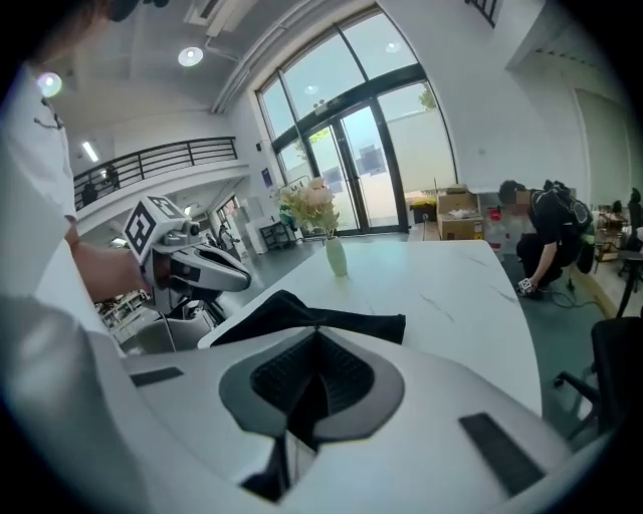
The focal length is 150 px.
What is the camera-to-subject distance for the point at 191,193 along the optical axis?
3.688m

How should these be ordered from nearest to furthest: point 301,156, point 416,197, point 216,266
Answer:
point 216,266, point 416,197, point 301,156

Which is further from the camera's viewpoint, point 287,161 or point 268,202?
point 268,202

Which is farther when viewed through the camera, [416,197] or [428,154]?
[416,197]

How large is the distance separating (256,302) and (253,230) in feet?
13.476

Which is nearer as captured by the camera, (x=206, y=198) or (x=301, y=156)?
(x=301, y=156)

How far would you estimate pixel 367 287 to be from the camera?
391 millimetres

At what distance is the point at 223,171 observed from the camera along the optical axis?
3364 mm

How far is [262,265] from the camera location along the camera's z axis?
3.364 meters

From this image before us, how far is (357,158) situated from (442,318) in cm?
301.1

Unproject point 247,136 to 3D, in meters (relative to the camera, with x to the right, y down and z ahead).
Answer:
(-1.934, -3.117, 3.286)

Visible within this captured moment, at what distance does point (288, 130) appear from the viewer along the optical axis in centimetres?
288.8

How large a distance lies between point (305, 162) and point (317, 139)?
0.571 m

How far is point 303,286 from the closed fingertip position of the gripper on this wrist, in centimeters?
39.8

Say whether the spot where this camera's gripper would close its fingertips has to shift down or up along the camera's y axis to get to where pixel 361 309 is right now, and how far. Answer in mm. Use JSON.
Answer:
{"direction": "down", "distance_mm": 80}

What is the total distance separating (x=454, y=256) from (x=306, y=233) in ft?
12.660

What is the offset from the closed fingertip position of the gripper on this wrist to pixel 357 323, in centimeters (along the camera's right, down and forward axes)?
(7.6, 7.9, 14.9)

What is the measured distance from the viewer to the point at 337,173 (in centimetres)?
287.0

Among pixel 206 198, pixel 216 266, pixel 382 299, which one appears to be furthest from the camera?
pixel 206 198

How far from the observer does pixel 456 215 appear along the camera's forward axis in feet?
4.500

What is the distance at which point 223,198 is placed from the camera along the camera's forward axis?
16.578ft

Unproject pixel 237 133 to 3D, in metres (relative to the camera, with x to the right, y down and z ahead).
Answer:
(-2.361, -3.425, 3.405)

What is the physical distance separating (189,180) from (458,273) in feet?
14.762

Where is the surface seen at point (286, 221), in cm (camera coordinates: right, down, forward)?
(-78.7, -72.6, 359.0)

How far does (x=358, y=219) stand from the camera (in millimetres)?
3057

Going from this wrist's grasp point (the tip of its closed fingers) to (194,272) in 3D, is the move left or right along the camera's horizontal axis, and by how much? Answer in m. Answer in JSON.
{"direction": "left", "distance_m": 0.146}

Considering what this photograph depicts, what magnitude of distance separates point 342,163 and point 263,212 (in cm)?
265.0
